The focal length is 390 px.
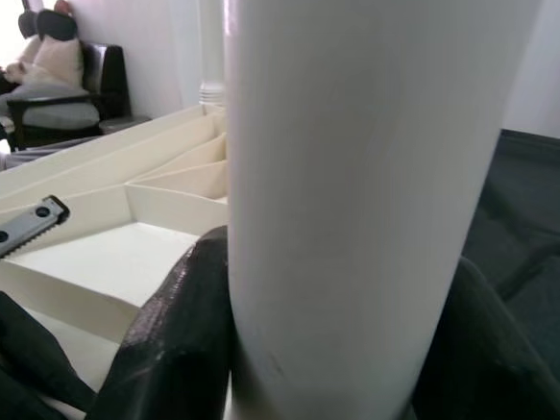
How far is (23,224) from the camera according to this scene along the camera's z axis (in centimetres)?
16.5

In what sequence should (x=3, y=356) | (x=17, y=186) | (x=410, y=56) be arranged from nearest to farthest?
(x=410, y=56), (x=3, y=356), (x=17, y=186)

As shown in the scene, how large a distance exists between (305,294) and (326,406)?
0.020m

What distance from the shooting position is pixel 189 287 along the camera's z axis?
0.061m

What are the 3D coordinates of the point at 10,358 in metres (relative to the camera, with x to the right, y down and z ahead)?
(-0.109, 0.060, 0.157)

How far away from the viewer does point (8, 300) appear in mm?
169

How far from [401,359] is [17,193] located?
358mm

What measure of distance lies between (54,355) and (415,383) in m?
0.158

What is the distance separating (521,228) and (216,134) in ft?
1.334

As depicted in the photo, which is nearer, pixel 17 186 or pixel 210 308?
pixel 210 308

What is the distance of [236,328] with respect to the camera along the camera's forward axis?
0.062m

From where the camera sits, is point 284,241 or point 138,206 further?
point 138,206

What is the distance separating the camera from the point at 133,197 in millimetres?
326

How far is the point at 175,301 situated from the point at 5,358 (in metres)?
0.145

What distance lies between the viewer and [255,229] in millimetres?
54

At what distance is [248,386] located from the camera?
0.063 meters

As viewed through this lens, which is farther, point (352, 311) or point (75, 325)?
point (75, 325)

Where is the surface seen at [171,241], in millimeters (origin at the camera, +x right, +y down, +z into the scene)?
(-85, 24, 304)

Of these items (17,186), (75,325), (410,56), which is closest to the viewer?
(410,56)

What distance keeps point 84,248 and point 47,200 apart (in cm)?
13.9

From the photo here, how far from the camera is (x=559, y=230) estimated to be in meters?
0.335

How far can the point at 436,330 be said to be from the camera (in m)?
0.063

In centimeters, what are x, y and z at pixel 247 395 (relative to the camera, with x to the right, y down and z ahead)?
(-0.5, 3.1, 6.4)
